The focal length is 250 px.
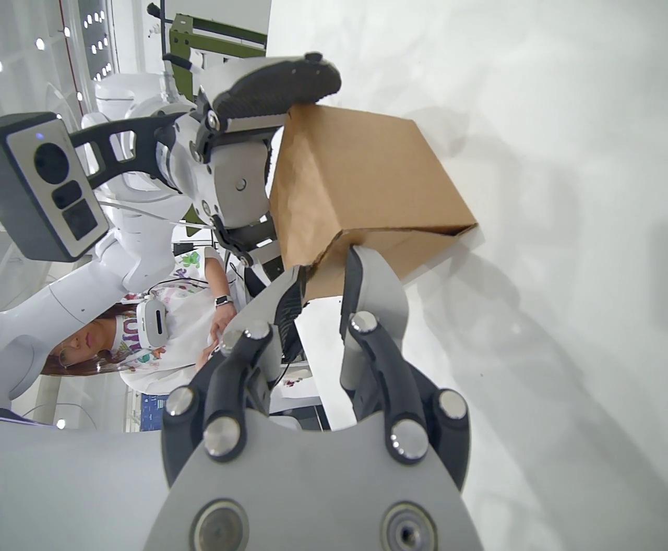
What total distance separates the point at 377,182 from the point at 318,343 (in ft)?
0.93

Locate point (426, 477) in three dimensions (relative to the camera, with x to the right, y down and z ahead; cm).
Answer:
(2.1, 5.0, 5.3)

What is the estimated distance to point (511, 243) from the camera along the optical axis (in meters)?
0.11

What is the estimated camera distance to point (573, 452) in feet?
0.31

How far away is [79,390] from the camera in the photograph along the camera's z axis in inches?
130.26

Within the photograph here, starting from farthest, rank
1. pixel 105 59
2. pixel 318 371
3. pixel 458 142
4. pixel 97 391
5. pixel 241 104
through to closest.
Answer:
pixel 105 59 > pixel 97 391 > pixel 318 371 > pixel 458 142 > pixel 241 104

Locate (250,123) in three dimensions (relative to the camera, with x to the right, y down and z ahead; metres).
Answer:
(-0.041, -0.068, 0.125)

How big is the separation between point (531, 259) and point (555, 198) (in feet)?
0.09

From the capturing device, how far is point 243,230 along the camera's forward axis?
17.6cm

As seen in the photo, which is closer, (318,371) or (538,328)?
(538,328)

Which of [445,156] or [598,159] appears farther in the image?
[445,156]

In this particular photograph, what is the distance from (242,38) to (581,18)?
0.97 meters

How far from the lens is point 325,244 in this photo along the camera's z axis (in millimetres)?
112

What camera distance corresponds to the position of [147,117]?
167mm

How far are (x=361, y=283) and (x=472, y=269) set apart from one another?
78 millimetres

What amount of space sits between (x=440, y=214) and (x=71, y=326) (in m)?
0.57

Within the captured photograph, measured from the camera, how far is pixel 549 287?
10.2 centimetres

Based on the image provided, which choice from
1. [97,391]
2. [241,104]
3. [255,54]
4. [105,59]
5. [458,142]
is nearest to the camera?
[241,104]

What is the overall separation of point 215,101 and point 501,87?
127 millimetres

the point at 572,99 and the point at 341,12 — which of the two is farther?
the point at 341,12

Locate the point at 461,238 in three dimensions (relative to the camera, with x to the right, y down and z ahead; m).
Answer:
(0.072, -0.011, 0.138)

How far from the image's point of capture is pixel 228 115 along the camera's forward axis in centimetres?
10.9

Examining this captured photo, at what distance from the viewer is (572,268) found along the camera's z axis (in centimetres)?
9.4
